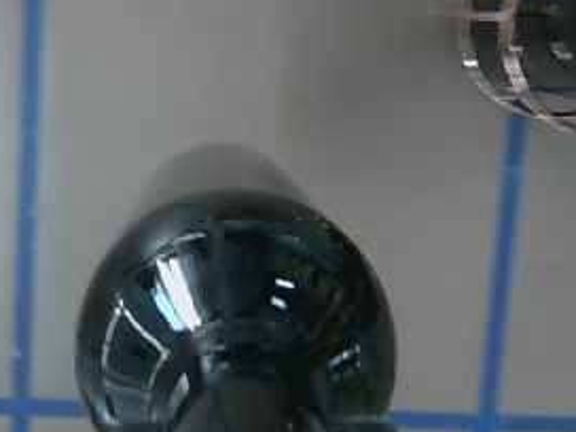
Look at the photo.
**Question:** Say how far the spot at [130, 390] is from the spot at [185, 1].
A) 18.1 in B) 12.0 in
**Answer:** B

**Question:** Say how far the spot at [447, 286] is from the spot at [445, 81].
A) 2.7 in B) 6.6 in C) 4.2 in D) 10.3 in
**Answer:** C

**Question:** Say how far the spot at [64, 414] is from the spot at [297, 428].
A) 15.5 in B) 22.2 in
**Answer:** A

**Question:** Range to the spot at [447, 286]?
A) 34.3 in B) 20.5 in
**Answer:** B

**Question:** Check whether the distance from the camera to the spot at [185, 1] exceeds 30 in.
A) No B) Yes
**Answer:** A

**Question:** Need depth of the spot at [47, 147] from the camera.
A) 9.7 in B) 19.1 in C) 4.9 in D) 2.5 in
**Answer:** B

**Question:** What's the range from the camera to the spot at [130, 390]?
A) 2.7 in B) 4.6 in C) 8.1 in
**Answer:** C

